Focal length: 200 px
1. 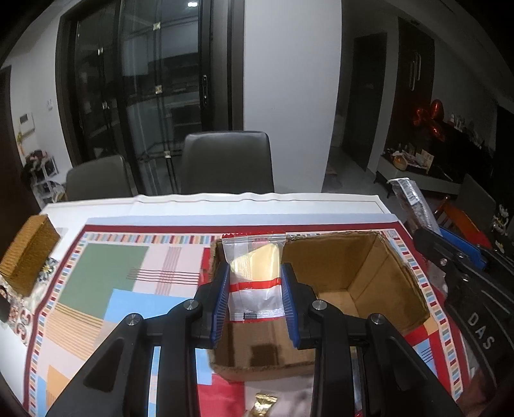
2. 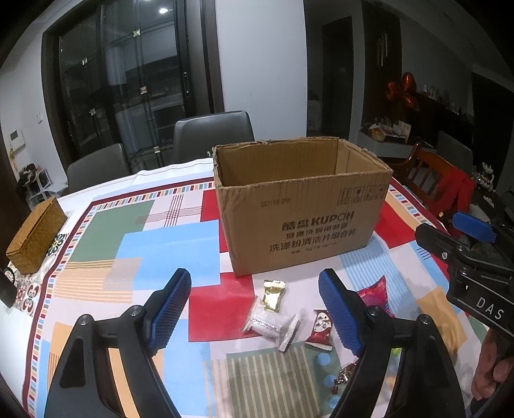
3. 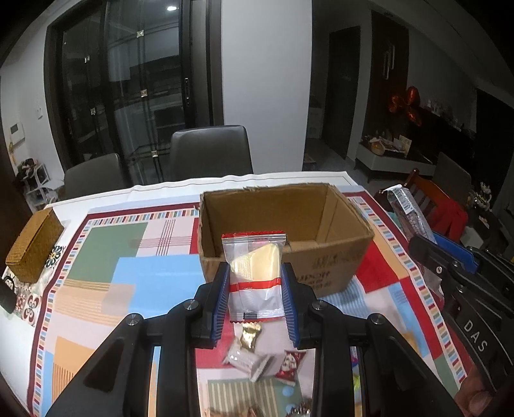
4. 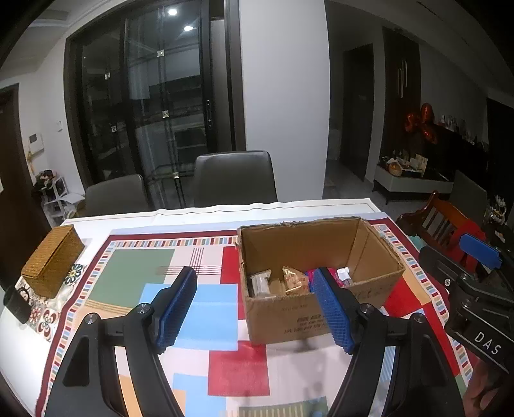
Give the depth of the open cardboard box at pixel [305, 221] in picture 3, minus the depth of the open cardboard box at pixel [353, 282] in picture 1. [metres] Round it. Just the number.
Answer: 0.08
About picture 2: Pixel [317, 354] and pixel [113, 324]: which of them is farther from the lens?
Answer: pixel [317, 354]
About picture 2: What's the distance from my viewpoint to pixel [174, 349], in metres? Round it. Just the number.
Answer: 0.20
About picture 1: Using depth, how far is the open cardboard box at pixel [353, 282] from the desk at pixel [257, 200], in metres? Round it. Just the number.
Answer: 0.35
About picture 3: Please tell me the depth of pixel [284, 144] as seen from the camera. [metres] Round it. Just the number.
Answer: 1.39
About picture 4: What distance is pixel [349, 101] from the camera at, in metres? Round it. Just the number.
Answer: 2.61
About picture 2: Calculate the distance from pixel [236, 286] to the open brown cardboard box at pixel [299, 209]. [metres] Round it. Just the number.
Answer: 0.14
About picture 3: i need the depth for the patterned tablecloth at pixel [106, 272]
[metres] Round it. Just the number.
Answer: 0.35
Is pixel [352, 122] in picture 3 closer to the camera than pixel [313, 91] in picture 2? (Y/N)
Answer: Y
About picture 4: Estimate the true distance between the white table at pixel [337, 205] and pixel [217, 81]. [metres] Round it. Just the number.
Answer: 1.14
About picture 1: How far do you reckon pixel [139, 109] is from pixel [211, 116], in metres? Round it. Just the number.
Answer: 0.57
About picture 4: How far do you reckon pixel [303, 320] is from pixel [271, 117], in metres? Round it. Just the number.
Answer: 1.25
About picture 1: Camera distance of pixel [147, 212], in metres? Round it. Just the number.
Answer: 0.52
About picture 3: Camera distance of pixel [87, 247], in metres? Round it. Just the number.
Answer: 0.40
